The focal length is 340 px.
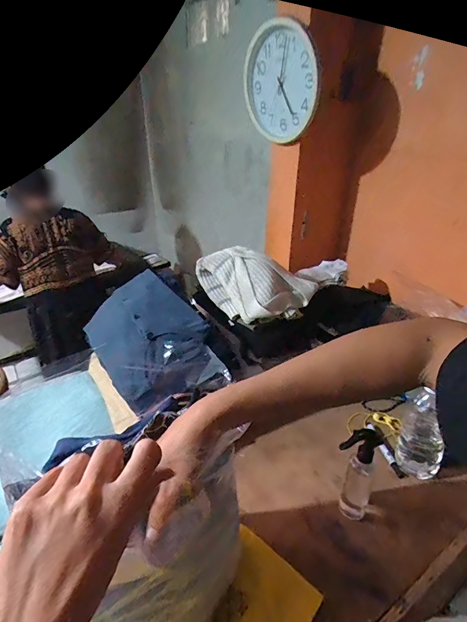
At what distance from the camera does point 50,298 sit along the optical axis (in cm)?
164.4

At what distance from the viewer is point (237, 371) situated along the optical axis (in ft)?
2.893

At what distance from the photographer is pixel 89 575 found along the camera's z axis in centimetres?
19.4

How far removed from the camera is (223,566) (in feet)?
1.751

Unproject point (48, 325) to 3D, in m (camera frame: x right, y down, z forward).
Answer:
(-0.894, 0.072, 1.664)

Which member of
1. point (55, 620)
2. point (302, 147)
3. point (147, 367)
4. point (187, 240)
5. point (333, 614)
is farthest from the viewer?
point (187, 240)

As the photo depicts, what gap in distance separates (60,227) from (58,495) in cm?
161.0

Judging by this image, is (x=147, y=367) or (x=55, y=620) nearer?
(x=55, y=620)

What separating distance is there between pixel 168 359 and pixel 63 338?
1.192 meters

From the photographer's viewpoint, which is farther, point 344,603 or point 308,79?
point 308,79

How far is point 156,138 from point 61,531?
2.685 m

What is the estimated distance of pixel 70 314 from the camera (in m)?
1.722

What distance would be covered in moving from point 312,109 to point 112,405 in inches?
39.60

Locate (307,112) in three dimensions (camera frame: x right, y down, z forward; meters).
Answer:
(0.229, -0.614, 1.062)

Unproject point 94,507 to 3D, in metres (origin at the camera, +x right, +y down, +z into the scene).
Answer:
(-0.080, 0.113, 0.198)

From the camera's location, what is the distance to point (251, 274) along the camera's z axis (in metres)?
0.884

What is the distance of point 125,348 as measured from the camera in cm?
75.0

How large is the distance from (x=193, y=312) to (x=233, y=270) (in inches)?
7.10

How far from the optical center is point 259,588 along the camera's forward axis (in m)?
0.528

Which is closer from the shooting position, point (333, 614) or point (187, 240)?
point (333, 614)

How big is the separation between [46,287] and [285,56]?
1.345 metres

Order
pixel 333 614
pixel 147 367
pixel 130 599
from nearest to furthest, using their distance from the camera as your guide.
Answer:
pixel 130 599 < pixel 333 614 < pixel 147 367

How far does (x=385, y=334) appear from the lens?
1.044 ft
